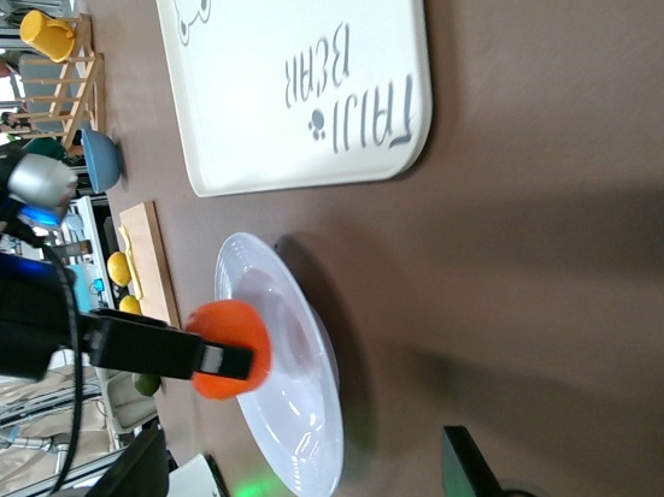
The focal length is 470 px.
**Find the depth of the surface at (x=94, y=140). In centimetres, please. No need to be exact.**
94cm.

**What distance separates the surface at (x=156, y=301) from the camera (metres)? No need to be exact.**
0.89m.

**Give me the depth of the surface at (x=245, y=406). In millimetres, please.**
454mm.

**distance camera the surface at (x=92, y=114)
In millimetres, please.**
1055mm.

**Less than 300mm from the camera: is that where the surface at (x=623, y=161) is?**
Yes.

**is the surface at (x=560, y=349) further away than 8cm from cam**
Yes.

